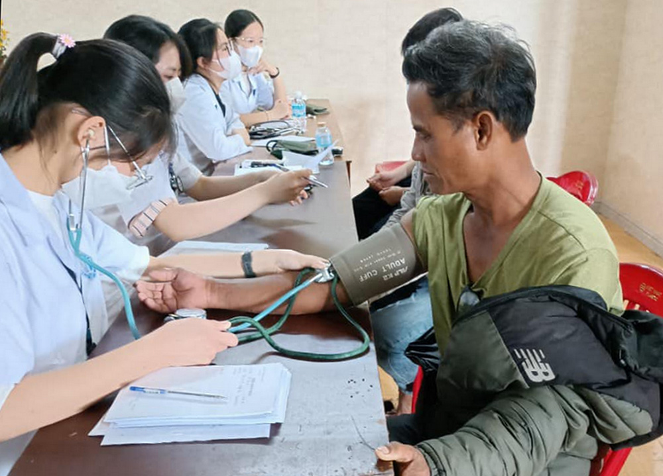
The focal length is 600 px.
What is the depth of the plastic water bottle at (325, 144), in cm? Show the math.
Edges: (322, 122), (326, 165)
Actual span ≈ 20.3 cm
Apparent span = √((326 - 322)² + (165 - 122)²) = 43 px
Depth = focal length · actual span / apparent span = 600 · 20.3 / 43 = 283.3 cm
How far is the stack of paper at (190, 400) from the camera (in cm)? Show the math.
Edges: (98, 421), (286, 412)
Actual span ≈ 27.7 cm
Apparent span = √((286 - 98)² + (421 - 412)²) = 188 px
Depth = focal length · actual span / apparent span = 600 · 27.7 / 188 = 88.4 cm
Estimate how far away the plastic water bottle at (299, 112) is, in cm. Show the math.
Edges: (298, 91), (300, 131)
Actual span ≈ 23.4 cm
Apparent span = √((300 - 298)² + (131 - 91)²) = 40 px
Depth = focal length · actual span / apparent span = 600 · 23.4 / 40 = 351.0 cm
